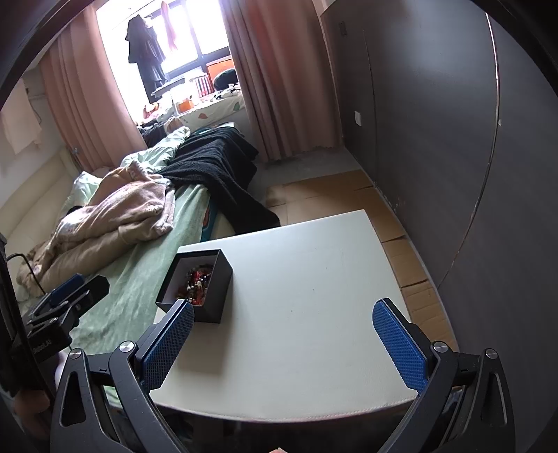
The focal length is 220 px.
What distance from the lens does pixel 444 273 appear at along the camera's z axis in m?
0.590

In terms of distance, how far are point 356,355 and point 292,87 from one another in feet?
5.177

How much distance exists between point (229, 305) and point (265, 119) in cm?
142.1

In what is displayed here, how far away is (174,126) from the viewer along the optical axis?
1449 mm

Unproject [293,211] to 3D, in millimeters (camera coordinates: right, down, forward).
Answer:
(63, -159, 1193)

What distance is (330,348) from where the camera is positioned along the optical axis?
25.3cm

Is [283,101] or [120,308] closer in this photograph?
[120,308]

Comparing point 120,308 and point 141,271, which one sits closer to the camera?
point 120,308

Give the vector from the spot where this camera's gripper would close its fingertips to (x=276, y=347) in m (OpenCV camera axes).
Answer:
(-0.009, 0.112, 0.143)

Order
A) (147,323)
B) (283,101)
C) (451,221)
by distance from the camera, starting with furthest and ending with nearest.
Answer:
1. (283,101)
2. (451,221)
3. (147,323)

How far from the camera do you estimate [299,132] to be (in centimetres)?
149.2

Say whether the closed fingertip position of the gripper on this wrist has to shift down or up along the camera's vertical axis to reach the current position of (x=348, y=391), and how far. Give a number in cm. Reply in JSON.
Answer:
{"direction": "down", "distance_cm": 14.7}

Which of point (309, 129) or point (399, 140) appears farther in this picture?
point (309, 129)

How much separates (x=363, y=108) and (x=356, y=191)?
500 mm

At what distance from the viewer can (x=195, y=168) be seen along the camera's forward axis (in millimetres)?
760

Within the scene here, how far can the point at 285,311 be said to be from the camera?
311 mm

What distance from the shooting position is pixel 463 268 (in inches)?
18.78

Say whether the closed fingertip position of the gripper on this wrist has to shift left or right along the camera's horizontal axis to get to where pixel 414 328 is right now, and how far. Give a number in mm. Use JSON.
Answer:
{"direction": "right", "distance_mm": 55}

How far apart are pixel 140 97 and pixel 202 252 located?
2.490m

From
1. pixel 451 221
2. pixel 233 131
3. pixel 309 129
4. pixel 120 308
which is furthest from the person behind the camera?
pixel 309 129

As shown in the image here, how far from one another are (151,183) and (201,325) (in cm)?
54.8

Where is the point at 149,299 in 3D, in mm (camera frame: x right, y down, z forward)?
(-285, 129, 387)

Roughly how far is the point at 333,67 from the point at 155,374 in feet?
5.662

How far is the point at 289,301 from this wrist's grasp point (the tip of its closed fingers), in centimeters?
20.2

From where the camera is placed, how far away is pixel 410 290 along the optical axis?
0.690m

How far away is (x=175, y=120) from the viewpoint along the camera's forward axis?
1.432m

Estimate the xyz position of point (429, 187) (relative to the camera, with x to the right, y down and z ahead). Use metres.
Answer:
(0.514, -0.182, 0.606)
